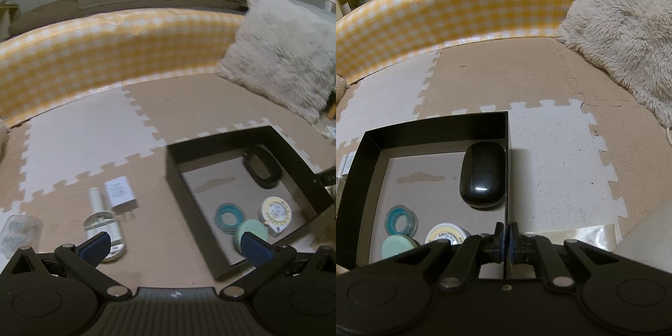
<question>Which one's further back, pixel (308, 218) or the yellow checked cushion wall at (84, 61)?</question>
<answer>yellow checked cushion wall at (84, 61)</answer>
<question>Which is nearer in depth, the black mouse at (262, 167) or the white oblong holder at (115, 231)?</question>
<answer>white oblong holder</answer>
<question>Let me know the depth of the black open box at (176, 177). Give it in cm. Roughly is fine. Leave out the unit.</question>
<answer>25</answer>
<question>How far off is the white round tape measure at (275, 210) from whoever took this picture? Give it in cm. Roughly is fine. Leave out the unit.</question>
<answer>25</answer>
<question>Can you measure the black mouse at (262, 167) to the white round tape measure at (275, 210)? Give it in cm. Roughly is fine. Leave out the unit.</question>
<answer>8</answer>
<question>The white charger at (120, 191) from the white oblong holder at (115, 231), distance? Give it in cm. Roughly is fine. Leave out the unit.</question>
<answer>6</answer>
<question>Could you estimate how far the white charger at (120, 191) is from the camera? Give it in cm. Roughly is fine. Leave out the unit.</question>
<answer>27</answer>
